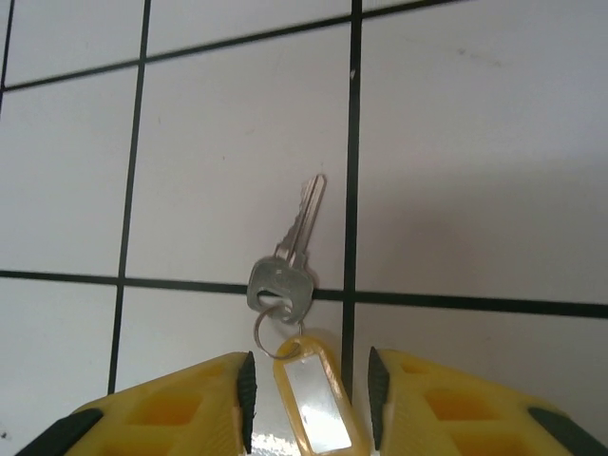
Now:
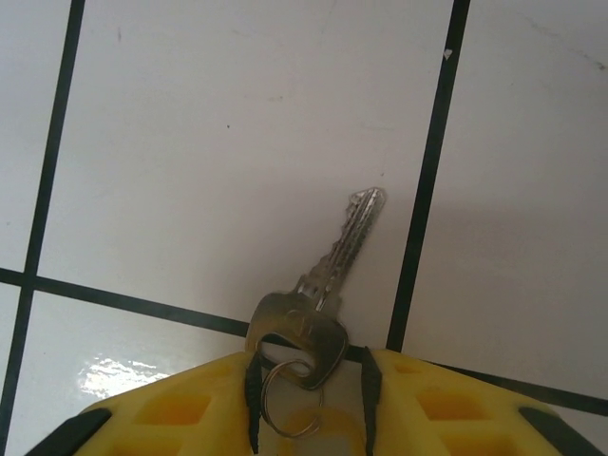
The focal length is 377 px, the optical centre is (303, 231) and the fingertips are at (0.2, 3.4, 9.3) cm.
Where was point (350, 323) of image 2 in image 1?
[315, 270]
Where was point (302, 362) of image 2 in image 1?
[284, 305]
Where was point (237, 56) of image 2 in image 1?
[225, 111]
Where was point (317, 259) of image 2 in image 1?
[287, 230]
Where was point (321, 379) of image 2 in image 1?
[300, 317]
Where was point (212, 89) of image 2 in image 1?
[212, 136]
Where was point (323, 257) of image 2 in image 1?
[290, 228]
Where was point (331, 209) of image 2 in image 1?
[291, 194]
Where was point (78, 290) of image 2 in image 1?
[149, 282]
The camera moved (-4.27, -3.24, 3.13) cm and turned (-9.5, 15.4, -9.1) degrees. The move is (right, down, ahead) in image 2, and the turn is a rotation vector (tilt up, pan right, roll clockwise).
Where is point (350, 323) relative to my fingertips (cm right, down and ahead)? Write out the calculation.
Same point in image 1: (315, 270)
Lens distortion: small
Without the rotation = (315, 270) rotated by (9.5, -15.4, 9.1) degrees = (211, 201)
Parallax in x = 211 - 350 = -139 px
Pixels from centre = 211 - 303 = -92 px
Depth = (focal length × move right - pixels from centre × move ahead) / parallax = (377 × (-4.27) - (-92) × 3.13) / (-139) = (-1609.79 - (-287.96)) / (-139) = -1321.83 / (-139) = 9.5 cm
Right of the camera = (x - centre x) × depth / focal length = (350 - 303) × 9.5 / 377 = 1.2 cm
Down from the camera = (y - centre y) × depth / focal length = (323 - 231) × 9.5 / 377 = 2.3 cm
Offset = (right, down, depth) - fingertips = (1.2, 2.3, 9.5) - (0.2, 3.4, 9.3) = (1.0, -1.1, 0.2) cm
Would the fingertips close on that exact spot? maybe
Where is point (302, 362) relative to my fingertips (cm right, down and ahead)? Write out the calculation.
Same point in image 1: (284, 305)
Lens distortion: small
Without the rotation = (284, 305) rotated by (9.5, -15.4, 9.1) degrees = (173, 231)
Parallax in y = 231 - 362 = -131 px
Pixels from centre = 231 - 231 = 0 px
Depth = (focal length × move down - pixels from centre × move ahead) / parallax = (377 × (-3.24) - 0 × 3.13) / (-131) = (-1221.48 - 0) / (-131) = -1221.48 / (-131) = 9.3 cm
Right of the camera = (x - centre x) × depth / focal length = (302 - 303) × 9.3 / 377 = 0.0 cm
Down from the camera = (y - centre y) × depth / focal length = (362 - 231) × 9.3 / 377 = 3.2 cm
Offset = (right, down, depth) - fingertips = (0.0, 3.2, 9.3) - (0.2, 3.4, 9.3) = (-0.2, -0.2, 0.0) cm
Would the fingertips close on that exact spot? yes
